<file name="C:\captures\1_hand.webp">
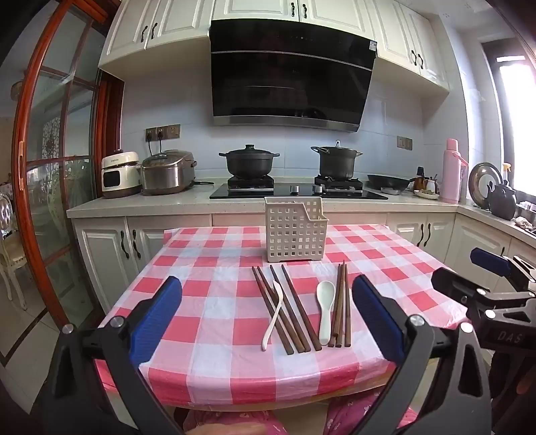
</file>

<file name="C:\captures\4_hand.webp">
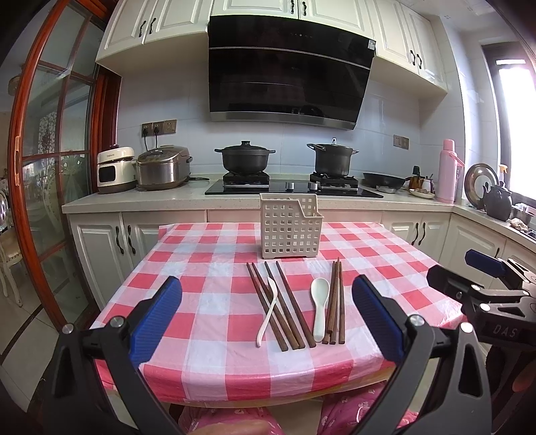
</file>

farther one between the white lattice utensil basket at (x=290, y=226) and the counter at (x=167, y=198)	The counter
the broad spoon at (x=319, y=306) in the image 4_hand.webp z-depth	12.3 inches
